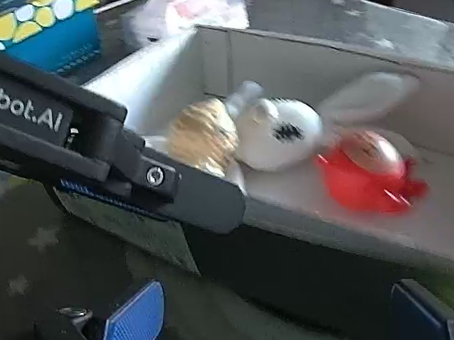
Prompt: the depth at the red round toy, in cm? Return JSON.
Response: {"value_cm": 28.8}

Prompt: The red round toy: how wide, in cm? Return JSON.
Response: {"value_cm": 5.8}

